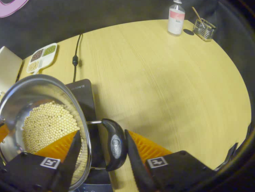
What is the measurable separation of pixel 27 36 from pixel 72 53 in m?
0.26

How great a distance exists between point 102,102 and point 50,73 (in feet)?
0.78

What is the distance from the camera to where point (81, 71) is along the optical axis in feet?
1.02

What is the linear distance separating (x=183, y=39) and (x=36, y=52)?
26.31 inches

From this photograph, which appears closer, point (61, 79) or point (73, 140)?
point (73, 140)

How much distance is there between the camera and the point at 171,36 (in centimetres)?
36.3

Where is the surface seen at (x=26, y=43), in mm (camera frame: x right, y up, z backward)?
(-439, 267, -277)

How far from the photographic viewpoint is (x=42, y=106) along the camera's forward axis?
0.603 ft

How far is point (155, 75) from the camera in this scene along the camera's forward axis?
294mm

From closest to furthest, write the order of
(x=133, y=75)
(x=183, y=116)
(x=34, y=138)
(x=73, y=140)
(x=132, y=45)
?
(x=73, y=140) → (x=34, y=138) → (x=183, y=116) → (x=133, y=75) → (x=132, y=45)

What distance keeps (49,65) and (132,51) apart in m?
0.32

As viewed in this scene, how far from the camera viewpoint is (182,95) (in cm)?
26.7

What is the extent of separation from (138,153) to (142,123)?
15.0cm

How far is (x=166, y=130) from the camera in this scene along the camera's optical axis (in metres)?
0.23

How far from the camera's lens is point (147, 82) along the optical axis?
0.29 meters

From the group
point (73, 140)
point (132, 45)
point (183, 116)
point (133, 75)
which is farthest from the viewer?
point (132, 45)

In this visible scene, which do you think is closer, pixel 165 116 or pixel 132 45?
pixel 165 116

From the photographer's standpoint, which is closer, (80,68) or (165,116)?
(165,116)

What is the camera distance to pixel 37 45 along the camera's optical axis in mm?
330

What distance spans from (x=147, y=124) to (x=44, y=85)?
0.23 meters

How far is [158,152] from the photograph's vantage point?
96mm

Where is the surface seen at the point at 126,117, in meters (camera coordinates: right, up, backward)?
(0.000, -0.056, -0.251)

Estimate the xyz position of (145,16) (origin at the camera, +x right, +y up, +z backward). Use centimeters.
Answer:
(11.7, 42.4, -39.5)
